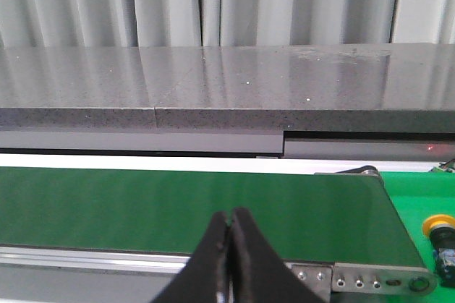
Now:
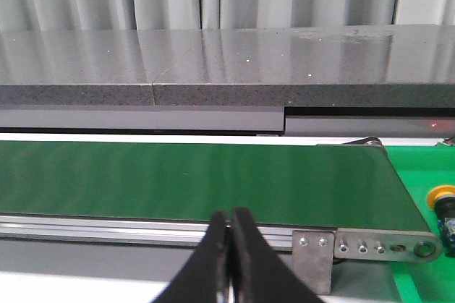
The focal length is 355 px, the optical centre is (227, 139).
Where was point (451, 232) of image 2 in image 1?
[446, 263]
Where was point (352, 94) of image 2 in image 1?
[350, 119]
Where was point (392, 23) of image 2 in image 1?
[389, 41]
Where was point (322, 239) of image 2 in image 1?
[320, 274]
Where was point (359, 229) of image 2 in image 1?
[356, 264]
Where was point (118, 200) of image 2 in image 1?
[121, 232]
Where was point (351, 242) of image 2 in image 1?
[348, 277]
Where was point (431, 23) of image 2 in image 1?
[428, 42]
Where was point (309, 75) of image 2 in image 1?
[308, 99]
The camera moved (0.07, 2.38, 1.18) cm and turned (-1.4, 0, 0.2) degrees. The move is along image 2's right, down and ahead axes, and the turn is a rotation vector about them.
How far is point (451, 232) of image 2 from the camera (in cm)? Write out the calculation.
Match in image 1: (446, 263)
Lens distortion: small
Corrected for the turn = (446, 263) rotated by (1.4, 0, -0.2) degrees = (445, 253)
Disparity in y = 253 - 232 = 21 px
Pixels from centre = 253 - 139 = 114 px
Depth = (focal length * move down - pixels from centre * move ahead) / disparity = (355 * 2.38 - 114 * 1.18) / 21 = (844.9 - 134.52) / 21 = 710.38 / 21 = 33.8 cm
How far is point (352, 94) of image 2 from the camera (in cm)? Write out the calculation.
Match in image 1: (350, 119)
Lens distortion: small
Corrected for the turn = (350, 119) rotated by (1.4, 0, -0.2) degrees = (350, 110)
Disparity in y = 110 - 94 = 16 px
Pixels from centre = 110 - 139 = -29 px
Depth = (focal length * move down - pixels from centre * move ahead) / disparity = (355 * 2.38 - (-29) * 1.18) / 16 = (844.9 - (-34.22)) / 16 = 879.12 / 16 = 54.9 cm
